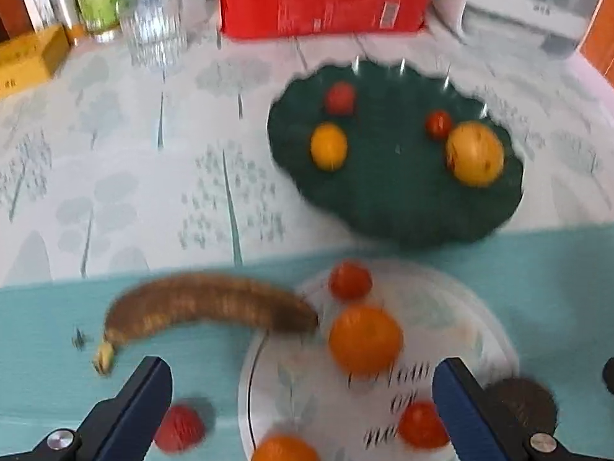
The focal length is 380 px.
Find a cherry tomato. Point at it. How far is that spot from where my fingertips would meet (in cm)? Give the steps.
Where the fingertips would meet: pixel (296, 361), depth: about 13.1 cm
Cherry tomato: pixel (349, 281), depth: about 25.3 cm
Ahead = object depth - fingertip depth = 25.3 - 13.1 = 12.2 cm
Right of the fingertips: about 3.5 cm
Down from the fingertips: about -2.1 cm
Total distance = sqrt(ahead^2 + right^2 + down^2) = sqrt(12.2^2 + 3.5^2 + (-2.1)^2) = 12.9 cm
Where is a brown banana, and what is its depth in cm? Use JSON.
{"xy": [167, 301], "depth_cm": 23.1}
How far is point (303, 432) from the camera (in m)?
0.225
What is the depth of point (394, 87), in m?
0.373
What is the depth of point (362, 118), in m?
0.353
